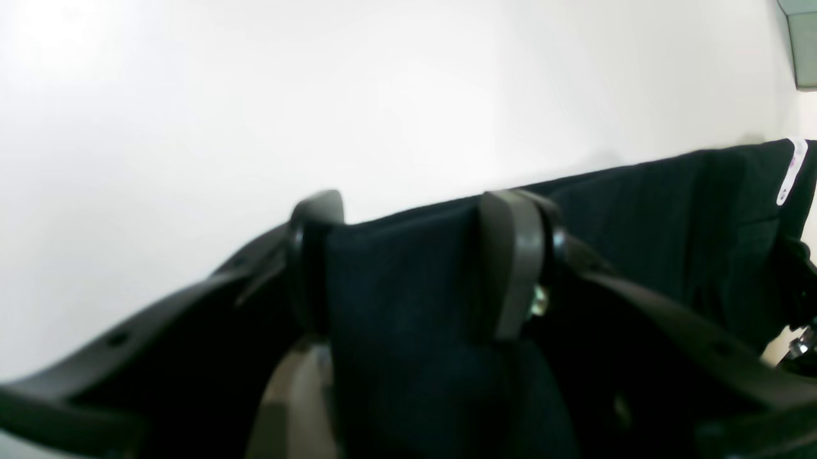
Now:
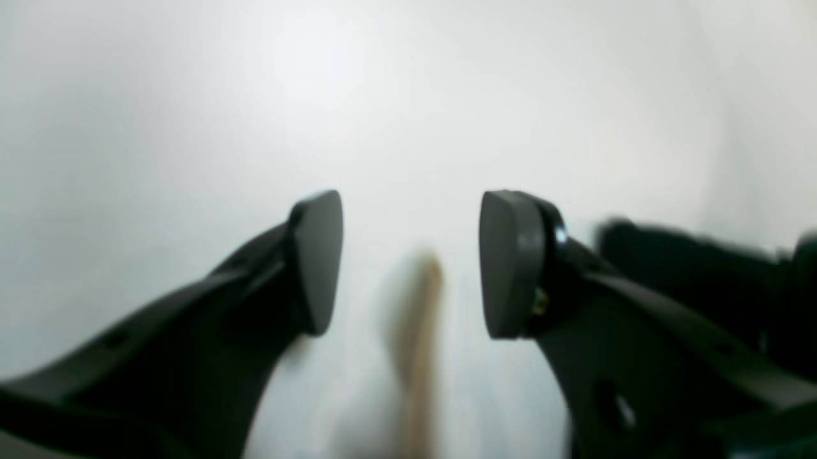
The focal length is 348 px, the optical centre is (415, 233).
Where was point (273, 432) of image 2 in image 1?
out of view
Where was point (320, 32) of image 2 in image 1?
out of view
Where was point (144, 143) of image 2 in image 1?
out of view
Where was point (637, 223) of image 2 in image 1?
[350, 226]
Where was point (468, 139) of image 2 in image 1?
out of view
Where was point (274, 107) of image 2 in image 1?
out of view
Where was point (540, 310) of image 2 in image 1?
on the gripper
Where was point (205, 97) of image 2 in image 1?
out of view
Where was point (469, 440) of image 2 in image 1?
out of view
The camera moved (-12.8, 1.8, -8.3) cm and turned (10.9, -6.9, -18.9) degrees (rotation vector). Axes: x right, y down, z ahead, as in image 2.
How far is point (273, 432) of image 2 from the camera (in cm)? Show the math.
Match in image 1: out of view, so can't triangulate
Estimated depth ≈ 12.7 cm
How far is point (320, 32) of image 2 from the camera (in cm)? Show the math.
Match in image 1: out of view, so can't triangulate
Estimated depth ≈ 13.0 cm
